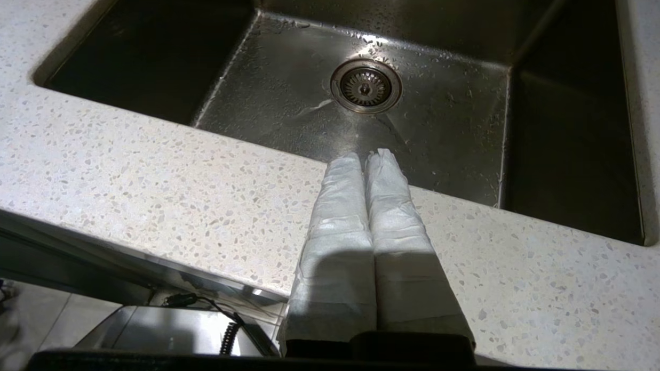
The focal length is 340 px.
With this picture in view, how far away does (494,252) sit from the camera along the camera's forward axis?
0.231 metres

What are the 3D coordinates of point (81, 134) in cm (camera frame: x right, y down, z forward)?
(-18.3, -3.8, 25.0)

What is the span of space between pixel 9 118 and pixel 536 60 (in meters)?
0.619

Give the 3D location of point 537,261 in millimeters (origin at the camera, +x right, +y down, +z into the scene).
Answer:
(138, 51, 228)

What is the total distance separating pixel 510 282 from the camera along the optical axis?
222 millimetres

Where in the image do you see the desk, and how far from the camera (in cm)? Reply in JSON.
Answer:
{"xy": [145, 180], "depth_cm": 23.5}

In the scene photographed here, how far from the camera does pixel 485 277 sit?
22.3 cm

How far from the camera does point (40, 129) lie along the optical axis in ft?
0.820

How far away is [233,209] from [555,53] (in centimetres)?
47.3

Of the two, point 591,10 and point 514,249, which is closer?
point 514,249

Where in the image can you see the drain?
(366, 85)

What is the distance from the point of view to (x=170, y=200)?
230mm

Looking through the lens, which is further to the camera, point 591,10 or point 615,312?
point 591,10

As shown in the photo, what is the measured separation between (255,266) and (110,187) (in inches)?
4.58

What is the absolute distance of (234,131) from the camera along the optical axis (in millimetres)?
522

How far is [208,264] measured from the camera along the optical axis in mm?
211

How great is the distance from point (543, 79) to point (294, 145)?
1.187 ft

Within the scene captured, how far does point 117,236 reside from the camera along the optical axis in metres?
0.216
